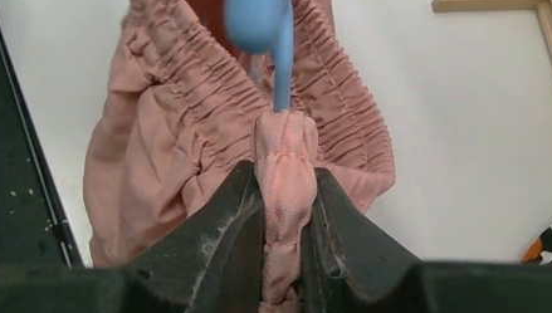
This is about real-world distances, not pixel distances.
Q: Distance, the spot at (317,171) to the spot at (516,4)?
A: Roughly 581 mm
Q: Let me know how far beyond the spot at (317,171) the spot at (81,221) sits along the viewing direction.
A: Roughly 369 mm
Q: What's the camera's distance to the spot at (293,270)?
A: Roughly 106 mm
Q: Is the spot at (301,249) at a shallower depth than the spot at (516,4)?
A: Yes
